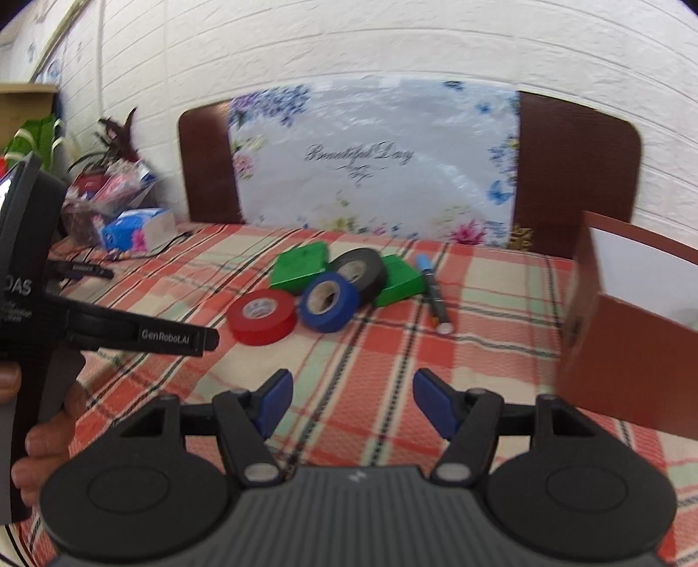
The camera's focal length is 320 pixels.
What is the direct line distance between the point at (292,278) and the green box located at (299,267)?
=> 0.6 inches
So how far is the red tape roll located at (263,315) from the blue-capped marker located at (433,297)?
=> 6.5 inches
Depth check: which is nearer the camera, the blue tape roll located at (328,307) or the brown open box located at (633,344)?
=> the brown open box
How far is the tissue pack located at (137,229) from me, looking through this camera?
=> 18.1 inches
